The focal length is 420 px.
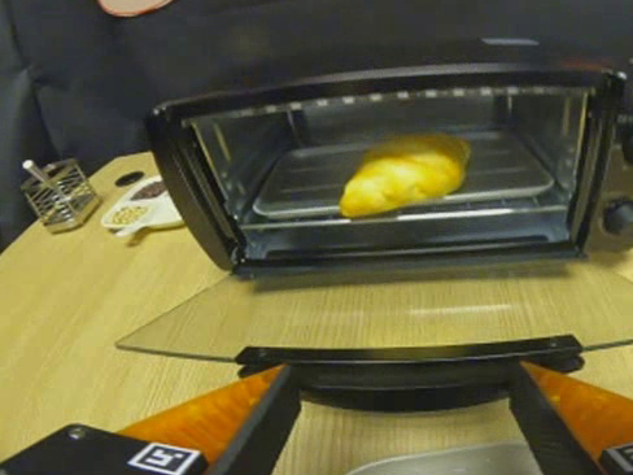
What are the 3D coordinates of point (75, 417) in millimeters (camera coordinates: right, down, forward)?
(-223, 176, 295)

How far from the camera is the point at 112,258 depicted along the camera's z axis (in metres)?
0.494

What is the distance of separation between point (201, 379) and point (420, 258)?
210 mm

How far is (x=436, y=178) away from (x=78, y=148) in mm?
1156

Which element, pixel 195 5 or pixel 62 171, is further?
pixel 195 5

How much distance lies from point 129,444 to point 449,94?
25.7cm

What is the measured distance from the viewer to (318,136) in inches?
19.19

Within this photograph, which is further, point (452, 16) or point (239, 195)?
point (452, 16)

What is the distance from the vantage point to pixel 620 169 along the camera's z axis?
0.756 ft

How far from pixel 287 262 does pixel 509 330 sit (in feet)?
0.631

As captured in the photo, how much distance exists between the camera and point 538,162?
13.33 inches

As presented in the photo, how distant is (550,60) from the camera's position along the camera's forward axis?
23.1 centimetres

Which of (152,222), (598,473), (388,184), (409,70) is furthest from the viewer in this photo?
(152,222)

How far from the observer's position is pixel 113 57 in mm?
881

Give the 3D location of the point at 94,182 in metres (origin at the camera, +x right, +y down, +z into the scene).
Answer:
(-0.471, -0.124, 0.791)

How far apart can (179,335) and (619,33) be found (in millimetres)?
908

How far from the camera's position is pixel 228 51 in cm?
82.2

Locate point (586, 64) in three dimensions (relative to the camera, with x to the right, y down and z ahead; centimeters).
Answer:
(17.5, -13.6, 21.9)

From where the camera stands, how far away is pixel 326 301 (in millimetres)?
358

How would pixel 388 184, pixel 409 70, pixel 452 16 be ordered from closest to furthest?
pixel 409 70, pixel 388 184, pixel 452 16

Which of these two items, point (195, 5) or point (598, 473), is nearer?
point (598, 473)

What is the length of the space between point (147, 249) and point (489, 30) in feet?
2.352

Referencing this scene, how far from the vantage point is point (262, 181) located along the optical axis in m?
0.400
